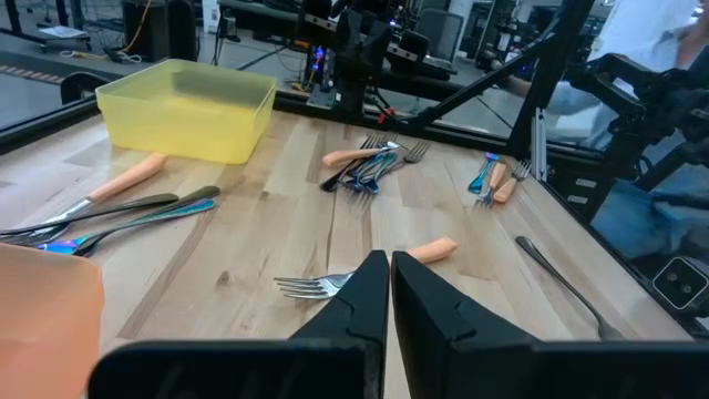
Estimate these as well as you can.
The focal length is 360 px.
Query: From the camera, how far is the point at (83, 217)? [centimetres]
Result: About 32.1cm.
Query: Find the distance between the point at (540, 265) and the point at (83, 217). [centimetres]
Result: About 46.9cm apart.
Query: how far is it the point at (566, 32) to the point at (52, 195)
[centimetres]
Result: The distance is about 79.4cm.
